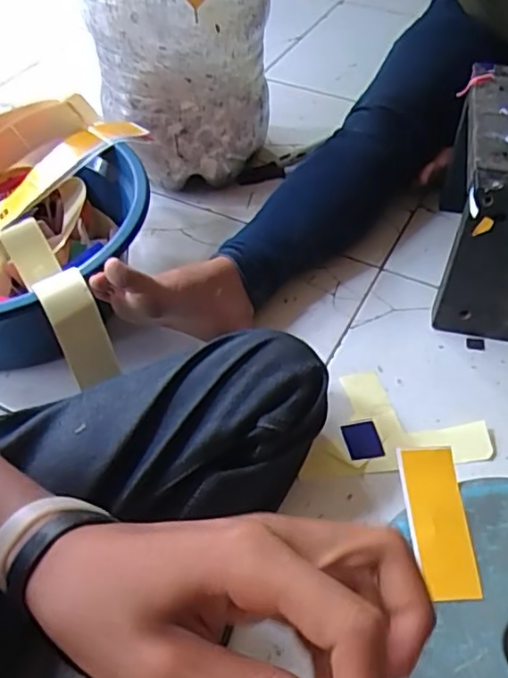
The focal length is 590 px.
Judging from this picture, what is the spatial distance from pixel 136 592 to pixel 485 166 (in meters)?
0.54

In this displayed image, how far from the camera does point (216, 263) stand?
0.68 m

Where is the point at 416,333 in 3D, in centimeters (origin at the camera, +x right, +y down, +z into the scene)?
(19.9, -0.7, 71.4)

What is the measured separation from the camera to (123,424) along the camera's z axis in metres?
0.50

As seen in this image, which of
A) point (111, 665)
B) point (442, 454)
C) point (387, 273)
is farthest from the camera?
point (387, 273)

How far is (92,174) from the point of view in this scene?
0.79 metres

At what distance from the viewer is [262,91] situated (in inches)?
34.71

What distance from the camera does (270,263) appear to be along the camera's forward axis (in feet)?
2.31

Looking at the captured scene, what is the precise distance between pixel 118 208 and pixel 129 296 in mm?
249

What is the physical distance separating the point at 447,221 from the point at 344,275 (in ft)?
0.67

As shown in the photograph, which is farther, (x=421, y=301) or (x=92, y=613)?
(x=421, y=301)

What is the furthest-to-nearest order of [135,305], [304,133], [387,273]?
[304,133]
[387,273]
[135,305]

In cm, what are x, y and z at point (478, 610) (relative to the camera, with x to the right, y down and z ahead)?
(14.2, 17.2, 36.4)

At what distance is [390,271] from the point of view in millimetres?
791

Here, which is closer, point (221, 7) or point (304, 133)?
point (221, 7)

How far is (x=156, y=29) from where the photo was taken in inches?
28.77

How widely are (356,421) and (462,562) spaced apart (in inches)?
10.53

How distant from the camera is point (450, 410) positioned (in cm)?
65.1

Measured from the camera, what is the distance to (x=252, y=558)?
0.663 ft

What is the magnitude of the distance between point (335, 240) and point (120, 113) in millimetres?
349

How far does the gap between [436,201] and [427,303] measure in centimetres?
19.6

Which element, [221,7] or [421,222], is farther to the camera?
[421,222]

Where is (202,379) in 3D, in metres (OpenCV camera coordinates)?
(-0.045, 0.035, 0.520)
